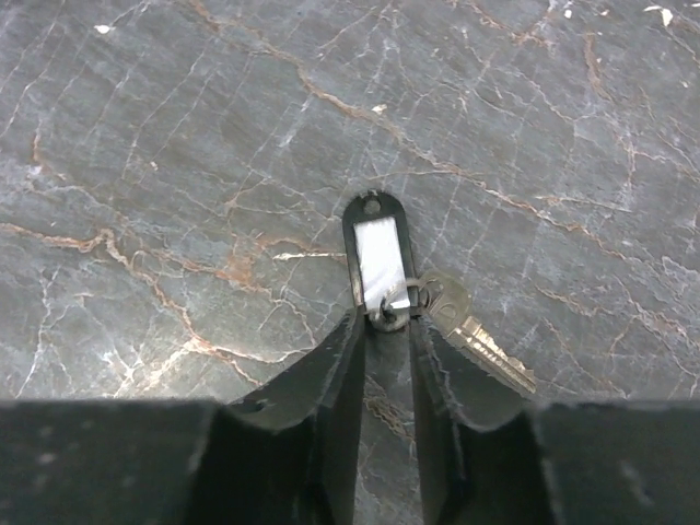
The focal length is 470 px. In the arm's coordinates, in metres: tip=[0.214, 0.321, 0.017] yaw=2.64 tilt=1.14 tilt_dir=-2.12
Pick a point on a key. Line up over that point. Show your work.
Key: pixel (463, 330)
Where the gripper would land: (385, 318)
Gap right in the picture ≈ 0.027 m
Gap up in the picture ≈ -0.003 m
Picture right, in the arm's axes = (cos(yaw), sin(yaw)) = (cos(2.64), sin(2.64)) = (-0.877, 0.481)
Picture up, in the arm's axes = (-sin(yaw), cos(yaw)) = (-0.481, -0.877)
Move = gap right * picture right + gap up * picture up = 0.027 * (-0.877, 0.481) + (-0.003) * (-0.481, -0.877) = (-0.022, 0.016) m
Target = tip + move = (0.214, 0.321) + (-0.022, 0.016) = (0.192, 0.337) m
Length of the move = sqrt((-0.022)^2 + 0.016^2) = 0.027 m
Lined up already (within 0.02 m)? 0.027 >= 0.02, so no
